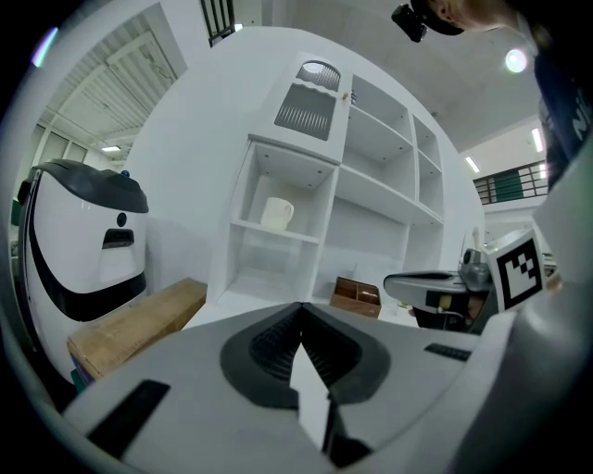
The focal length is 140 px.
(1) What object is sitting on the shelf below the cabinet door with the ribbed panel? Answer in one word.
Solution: mug
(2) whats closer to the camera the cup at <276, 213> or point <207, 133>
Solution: cup at <276, 213>
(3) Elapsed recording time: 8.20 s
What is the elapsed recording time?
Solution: 8.20 s
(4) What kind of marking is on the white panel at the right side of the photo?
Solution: a black and white square-patterned marker
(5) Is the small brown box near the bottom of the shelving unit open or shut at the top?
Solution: open at the top
